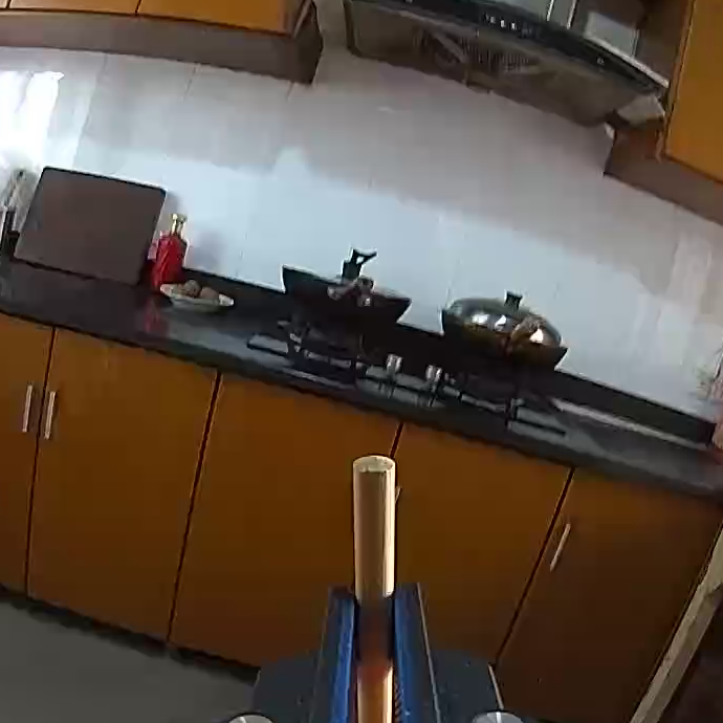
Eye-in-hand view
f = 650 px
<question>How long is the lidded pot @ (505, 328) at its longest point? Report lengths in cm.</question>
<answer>Roughly 29.2 cm at its longest.</answer>
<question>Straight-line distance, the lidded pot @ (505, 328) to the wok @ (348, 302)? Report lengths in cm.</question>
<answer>Straight line: 36.2 cm.</answer>
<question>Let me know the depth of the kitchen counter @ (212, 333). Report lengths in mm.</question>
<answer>1385 mm.</answer>
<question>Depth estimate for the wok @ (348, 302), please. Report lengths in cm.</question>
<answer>Its depth is about 136.9 cm.</answer>
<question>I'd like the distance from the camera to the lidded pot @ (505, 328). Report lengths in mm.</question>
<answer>Roughly 1437 mm from the viewpoint.</answer>
